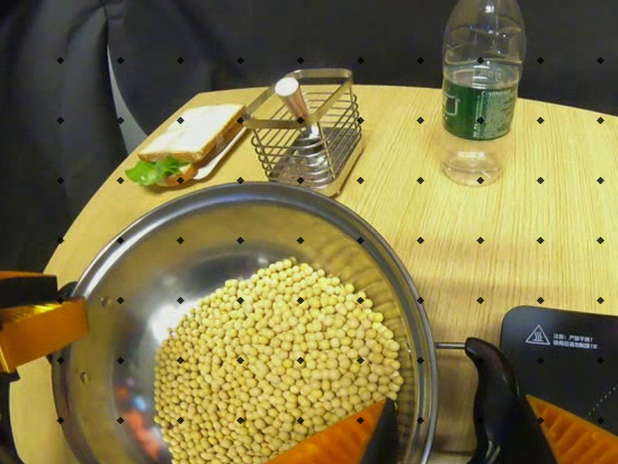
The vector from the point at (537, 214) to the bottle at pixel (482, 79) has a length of 0.139 m.
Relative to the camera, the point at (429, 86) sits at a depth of 0.532 m.
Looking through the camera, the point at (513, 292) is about 0.218 m away.
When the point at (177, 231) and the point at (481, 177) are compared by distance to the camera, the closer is the point at (177, 231).
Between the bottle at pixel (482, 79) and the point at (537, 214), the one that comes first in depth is the bottle at pixel (482, 79).
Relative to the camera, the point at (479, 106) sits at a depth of 0.232 m.
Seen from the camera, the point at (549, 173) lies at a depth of 0.285 m.
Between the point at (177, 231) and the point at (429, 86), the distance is 0.485 m.
